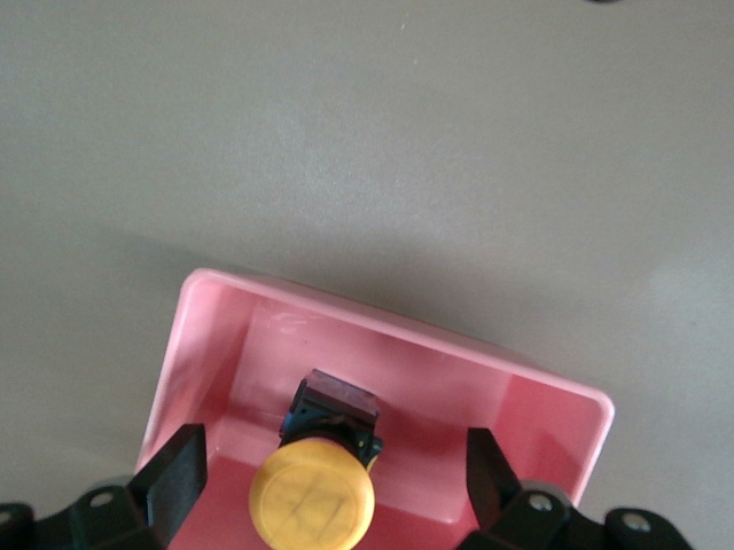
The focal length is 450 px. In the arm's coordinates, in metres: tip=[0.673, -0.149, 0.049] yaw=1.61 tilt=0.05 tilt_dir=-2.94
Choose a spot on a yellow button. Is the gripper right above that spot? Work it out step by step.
Yellow button: pixel (312, 495)
Going straight down, the gripper lands at: (340, 438)
Offset right in the image ≈ -0.007 m
Offset up in the image ≈ -0.005 m
Image right, in the arm's axes = (cos(yaw), sin(yaw)) = (cos(1.61), sin(1.61)) = (-0.039, 0.999)
Image up, in the arm's axes = (-sin(yaw), cos(yaw)) = (-0.999, -0.039)
Move = offset right × image right + offset up × image up = -0.007 × (-0.039, 0.999) + (-0.005) × (-0.999, -0.039) = (0.005, -0.007) m
Target = tip + move = (0.673, -0.149) + (0.005, -0.007) = (0.678, -0.156) m
Distance to move = √(0.005² + (-0.007)²) = 0.009 m
Lined up (within 0.02 m)? 0.009 < 0.02, so yes
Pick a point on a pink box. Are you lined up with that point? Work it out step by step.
Pink box: pixel (401, 327)
Going straight down, the gripper lands at: (340, 438)
Offset right in the image ≈ 0.022 m
Offset up in the image ≈ 0.043 m
Image right, in the arm's axes = (cos(yaw), sin(yaw)) = (cos(1.61), sin(1.61)) = (-0.039, 0.999)
Image up, in the arm's axes = (-sin(yaw), cos(yaw)) = (-0.999, -0.039)
Move = offset right × image right + offset up × image up = 0.022 × (-0.039, 0.999) + 0.043 × (-0.999, -0.039) = (-0.044, 0.020) m
Target = tip + move = (0.673, -0.149) + (-0.044, 0.020) = (0.629, -0.129) m
Distance to move = √((-0.044)² + 0.020²) = 0.048 m
Lined up (within 0.02 m)? 0.048 ≥ 0.02, so no
